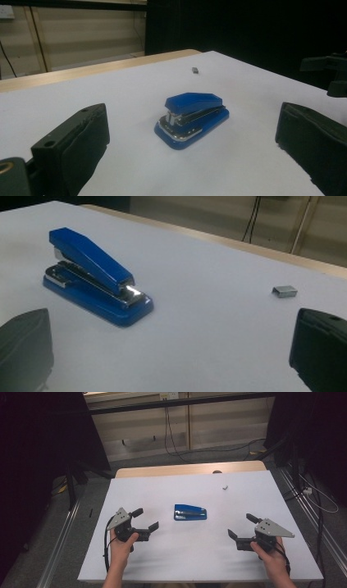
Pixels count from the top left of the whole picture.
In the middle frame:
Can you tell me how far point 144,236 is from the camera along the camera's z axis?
0.46 metres

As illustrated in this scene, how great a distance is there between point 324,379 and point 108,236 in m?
0.41

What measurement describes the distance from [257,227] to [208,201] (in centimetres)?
31.2

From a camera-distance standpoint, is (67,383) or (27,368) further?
(67,383)

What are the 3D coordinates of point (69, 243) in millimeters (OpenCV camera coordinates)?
(-108, -52, 263)

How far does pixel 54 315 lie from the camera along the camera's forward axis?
0.799 ft

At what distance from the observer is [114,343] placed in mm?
219

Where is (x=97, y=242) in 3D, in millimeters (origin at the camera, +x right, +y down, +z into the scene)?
(-123, -84, 415)

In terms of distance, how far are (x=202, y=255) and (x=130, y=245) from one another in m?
0.11

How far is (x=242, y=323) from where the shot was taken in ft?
0.86

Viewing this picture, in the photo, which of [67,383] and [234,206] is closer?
[67,383]

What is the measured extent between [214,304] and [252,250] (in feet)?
0.80

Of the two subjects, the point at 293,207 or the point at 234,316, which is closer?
the point at 234,316

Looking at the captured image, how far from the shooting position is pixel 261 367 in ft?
0.70

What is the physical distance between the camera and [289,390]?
19.6 cm

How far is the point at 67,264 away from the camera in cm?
28.2

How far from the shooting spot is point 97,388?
17.8 cm
